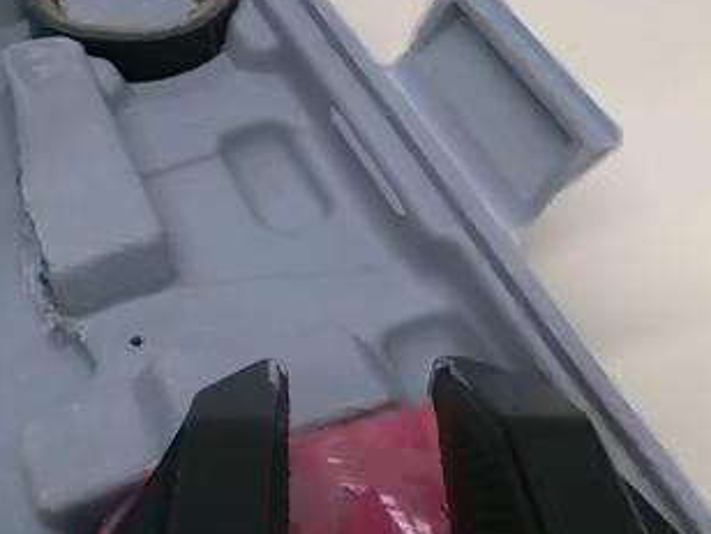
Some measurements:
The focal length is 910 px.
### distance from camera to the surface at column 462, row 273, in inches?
5.4 inches, roughly.

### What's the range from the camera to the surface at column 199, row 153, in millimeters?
The camera is 157 millimeters from the surface at column 199, row 153.

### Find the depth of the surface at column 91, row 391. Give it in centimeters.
The surface at column 91, row 391 sits about 12.6 centimeters away.

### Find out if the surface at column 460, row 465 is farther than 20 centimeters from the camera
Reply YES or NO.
NO

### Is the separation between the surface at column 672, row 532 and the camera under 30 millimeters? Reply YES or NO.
NO

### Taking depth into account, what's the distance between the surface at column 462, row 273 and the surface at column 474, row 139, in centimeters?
My estimate is 2.1 centimeters.

